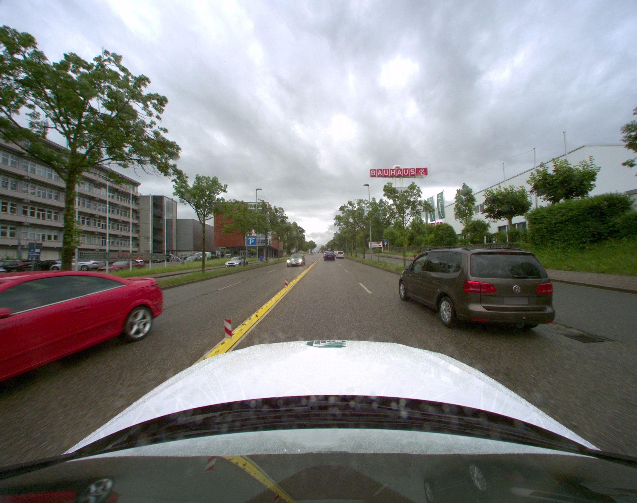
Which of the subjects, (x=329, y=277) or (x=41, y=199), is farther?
(x=41, y=199)

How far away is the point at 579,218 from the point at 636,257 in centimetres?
345

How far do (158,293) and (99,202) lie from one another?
79.6 metres

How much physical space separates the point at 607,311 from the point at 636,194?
14914mm

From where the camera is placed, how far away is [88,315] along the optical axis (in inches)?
140

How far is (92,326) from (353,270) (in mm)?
17613

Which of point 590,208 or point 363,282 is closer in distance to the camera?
point 363,282

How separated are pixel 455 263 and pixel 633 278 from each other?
35.0 ft

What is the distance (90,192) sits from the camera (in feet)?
190

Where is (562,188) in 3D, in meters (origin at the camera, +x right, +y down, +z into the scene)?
(16.07, -4.06, 16.00)

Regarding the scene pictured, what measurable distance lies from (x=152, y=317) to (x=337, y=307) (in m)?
4.24

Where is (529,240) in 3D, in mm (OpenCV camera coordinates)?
(15037, -673, 17336)

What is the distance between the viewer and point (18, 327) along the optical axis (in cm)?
281

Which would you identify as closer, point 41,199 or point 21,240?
point 21,240

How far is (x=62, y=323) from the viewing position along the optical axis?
3.20m

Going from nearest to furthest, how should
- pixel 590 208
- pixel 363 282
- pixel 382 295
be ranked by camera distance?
1. pixel 382 295
2. pixel 363 282
3. pixel 590 208

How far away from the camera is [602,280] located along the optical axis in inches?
364

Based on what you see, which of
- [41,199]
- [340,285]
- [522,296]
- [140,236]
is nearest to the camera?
[522,296]

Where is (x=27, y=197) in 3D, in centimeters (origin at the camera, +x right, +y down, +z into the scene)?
(-5516, -973, 4445)

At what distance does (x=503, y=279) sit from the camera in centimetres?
367

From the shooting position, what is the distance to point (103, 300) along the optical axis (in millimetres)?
3805

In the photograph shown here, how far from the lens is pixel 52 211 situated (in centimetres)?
5014

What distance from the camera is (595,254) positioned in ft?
41.8
